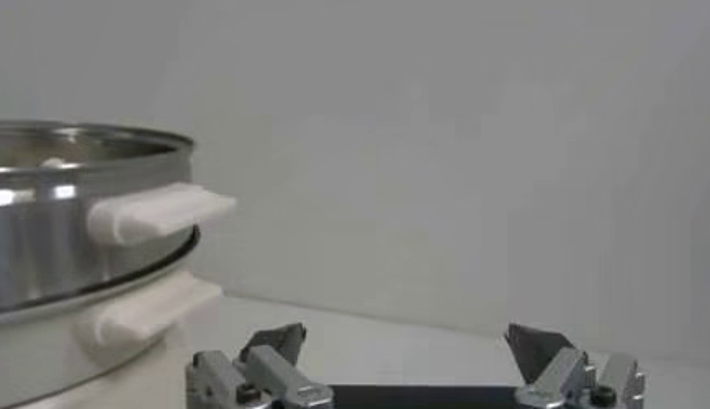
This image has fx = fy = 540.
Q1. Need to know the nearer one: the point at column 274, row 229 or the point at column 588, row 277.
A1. the point at column 588, row 277

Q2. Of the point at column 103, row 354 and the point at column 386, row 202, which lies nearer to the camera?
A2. the point at column 103, row 354

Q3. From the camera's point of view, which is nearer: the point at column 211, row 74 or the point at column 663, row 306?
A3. the point at column 663, row 306

